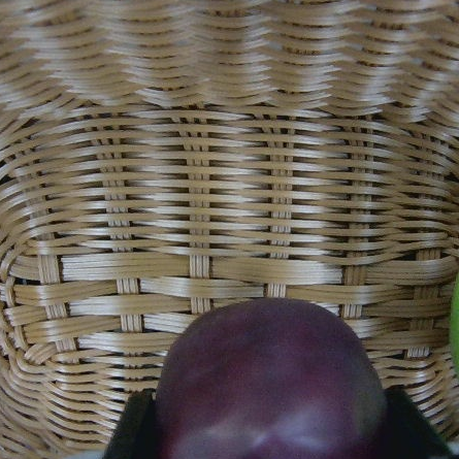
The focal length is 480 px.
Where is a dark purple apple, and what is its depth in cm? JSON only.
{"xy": [272, 399], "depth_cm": 12.3}
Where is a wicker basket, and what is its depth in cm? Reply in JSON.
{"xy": [126, 164], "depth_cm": 19.1}
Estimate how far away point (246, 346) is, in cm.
13.6
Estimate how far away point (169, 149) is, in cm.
19.4
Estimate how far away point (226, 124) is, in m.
0.19
